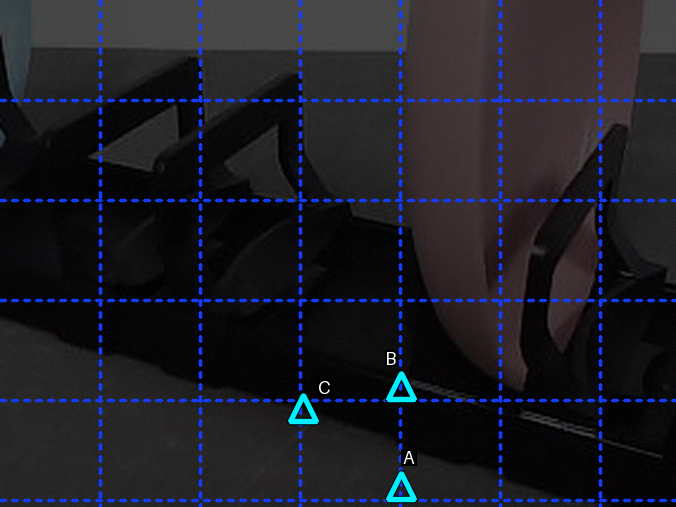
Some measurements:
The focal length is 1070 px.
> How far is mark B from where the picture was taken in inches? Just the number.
13.5
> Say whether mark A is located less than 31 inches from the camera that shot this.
yes
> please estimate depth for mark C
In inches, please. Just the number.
14.3
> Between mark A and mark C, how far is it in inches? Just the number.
2.0
